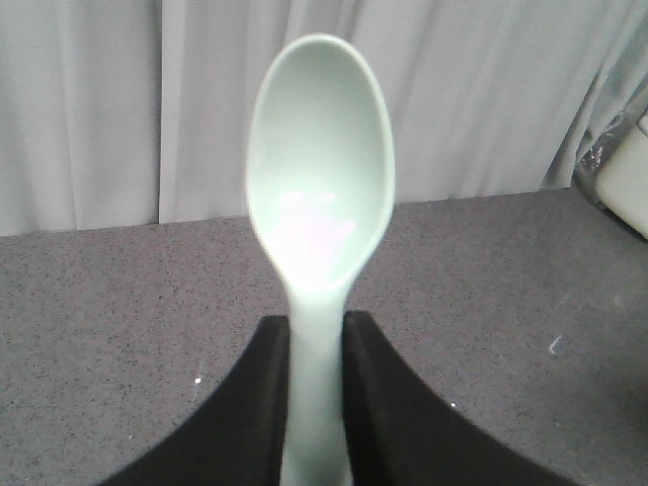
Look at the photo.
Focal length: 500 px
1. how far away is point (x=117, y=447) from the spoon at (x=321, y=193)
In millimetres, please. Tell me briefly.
That's roughly 453 mm.
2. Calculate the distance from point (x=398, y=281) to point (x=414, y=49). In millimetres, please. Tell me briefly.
Roughly 323 mm in a straight line.
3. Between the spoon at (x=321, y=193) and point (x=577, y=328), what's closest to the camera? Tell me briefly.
Going with the spoon at (x=321, y=193).
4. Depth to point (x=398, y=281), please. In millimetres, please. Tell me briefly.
729 mm or so.
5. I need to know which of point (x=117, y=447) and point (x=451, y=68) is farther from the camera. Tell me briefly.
Point (x=451, y=68) lies farther out.
